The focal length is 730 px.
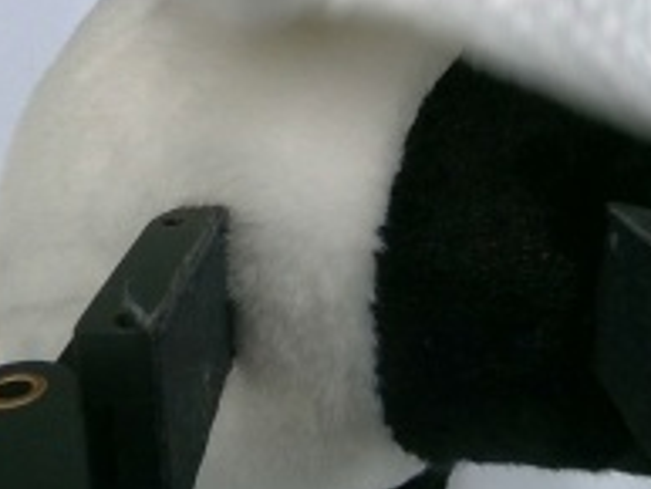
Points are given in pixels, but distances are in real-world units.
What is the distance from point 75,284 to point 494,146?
6.9 cm

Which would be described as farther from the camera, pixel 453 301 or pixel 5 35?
pixel 5 35

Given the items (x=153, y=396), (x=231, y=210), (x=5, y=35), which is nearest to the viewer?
(x=153, y=396)

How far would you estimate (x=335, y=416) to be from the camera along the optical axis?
126 mm

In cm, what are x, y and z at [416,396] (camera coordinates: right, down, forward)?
(1.5, 2.5, 12.1)

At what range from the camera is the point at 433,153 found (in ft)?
0.38

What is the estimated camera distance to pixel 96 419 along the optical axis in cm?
7.3

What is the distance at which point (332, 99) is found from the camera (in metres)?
0.12

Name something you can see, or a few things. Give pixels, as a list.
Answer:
- black band (511, 291)

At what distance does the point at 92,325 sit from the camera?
2.87 inches

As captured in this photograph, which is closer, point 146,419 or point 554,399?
point 146,419

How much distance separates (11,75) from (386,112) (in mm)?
199

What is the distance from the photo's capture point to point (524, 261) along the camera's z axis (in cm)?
10.3

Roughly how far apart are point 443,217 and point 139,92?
56 mm

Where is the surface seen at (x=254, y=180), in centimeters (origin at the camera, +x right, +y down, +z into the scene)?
(-1.1, -1.1, 12.0)

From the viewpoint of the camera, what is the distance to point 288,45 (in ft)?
0.38

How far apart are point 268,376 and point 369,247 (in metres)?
0.03

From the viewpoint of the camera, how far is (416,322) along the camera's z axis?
117mm
